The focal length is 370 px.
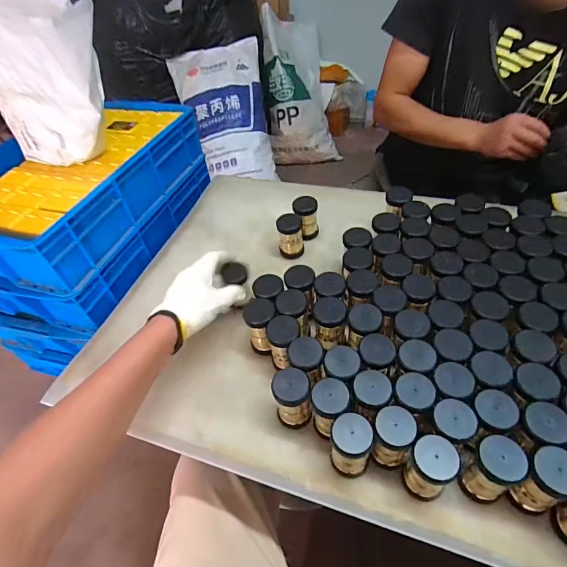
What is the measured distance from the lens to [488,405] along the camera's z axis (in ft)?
1.306

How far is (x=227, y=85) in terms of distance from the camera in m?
1.891

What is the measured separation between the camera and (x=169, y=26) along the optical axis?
1.799m

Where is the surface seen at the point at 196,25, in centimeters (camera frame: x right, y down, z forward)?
(-43.7, -129.5, 186.4)

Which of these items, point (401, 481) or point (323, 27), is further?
point (323, 27)

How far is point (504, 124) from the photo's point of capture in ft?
2.328

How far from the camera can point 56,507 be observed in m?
0.314

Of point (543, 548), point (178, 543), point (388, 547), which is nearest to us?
point (543, 548)

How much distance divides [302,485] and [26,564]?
0.268 m

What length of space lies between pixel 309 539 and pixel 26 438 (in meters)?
0.865

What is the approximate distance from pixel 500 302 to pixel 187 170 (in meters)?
0.666

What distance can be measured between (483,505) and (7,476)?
46.6 centimetres

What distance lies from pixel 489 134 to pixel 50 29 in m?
0.753

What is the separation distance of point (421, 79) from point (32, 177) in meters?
0.829

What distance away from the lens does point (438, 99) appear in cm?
83.3

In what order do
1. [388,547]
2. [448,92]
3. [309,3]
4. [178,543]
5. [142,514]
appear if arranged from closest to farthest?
[178,543] < [448,92] < [388,547] < [142,514] < [309,3]

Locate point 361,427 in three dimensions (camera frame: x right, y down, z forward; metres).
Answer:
(0.083, 0.152, 0.393)

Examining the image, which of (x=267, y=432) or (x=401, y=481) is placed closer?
(x=401, y=481)

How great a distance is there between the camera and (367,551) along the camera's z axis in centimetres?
93.3

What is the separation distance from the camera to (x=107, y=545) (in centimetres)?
112.3

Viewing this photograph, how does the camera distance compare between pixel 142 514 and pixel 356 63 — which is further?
pixel 356 63

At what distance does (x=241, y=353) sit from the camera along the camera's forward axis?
569 millimetres

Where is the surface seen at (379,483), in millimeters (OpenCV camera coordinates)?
(113, 234, 434)
